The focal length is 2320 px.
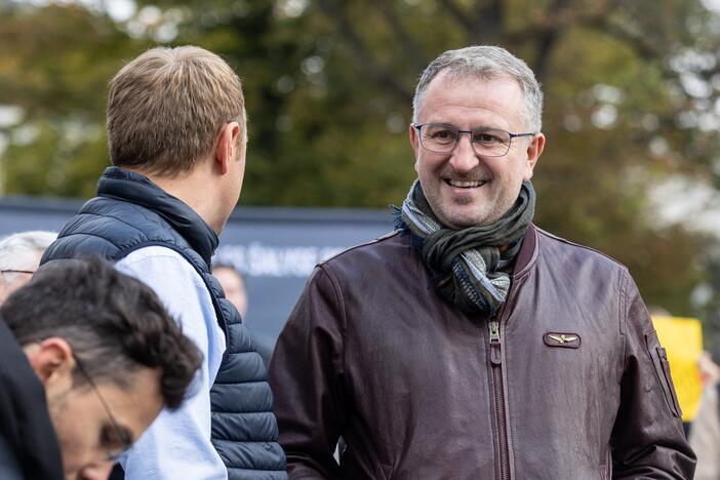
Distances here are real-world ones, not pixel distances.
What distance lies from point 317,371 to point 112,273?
7.85 feet

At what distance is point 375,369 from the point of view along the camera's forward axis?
629 centimetres

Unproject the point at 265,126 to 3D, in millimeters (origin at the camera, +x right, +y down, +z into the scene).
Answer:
(-1567, -1871, 38375)

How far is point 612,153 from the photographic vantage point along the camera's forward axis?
31.9 meters

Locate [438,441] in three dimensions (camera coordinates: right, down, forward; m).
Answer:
(0.21, 0.53, 6.10)

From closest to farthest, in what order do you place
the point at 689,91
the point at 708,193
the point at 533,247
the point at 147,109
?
the point at 147,109, the point at 533,247, the point at 689,91, the point at 708,193

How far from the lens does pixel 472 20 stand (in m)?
34.8

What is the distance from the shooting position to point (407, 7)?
3750 cm

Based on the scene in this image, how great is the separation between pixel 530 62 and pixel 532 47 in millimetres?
1327

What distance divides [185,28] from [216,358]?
32.1 meters

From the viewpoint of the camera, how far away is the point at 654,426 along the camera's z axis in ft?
21.3

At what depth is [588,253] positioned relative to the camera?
6836 mm

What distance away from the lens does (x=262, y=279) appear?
16250 millimetres

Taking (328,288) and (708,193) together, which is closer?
(328,288)

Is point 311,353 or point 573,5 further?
point 573,5

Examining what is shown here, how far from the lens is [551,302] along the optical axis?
6492 millimetres

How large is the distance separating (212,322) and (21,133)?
39.9 metres

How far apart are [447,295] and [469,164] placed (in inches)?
14.5

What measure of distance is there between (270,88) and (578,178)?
7976 millimetres

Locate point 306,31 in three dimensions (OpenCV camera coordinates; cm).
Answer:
(-88, -342, 3809)

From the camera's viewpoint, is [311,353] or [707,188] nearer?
[311,353]

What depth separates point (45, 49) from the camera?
1470 inches

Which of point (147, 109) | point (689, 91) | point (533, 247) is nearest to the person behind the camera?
point (147, 109)
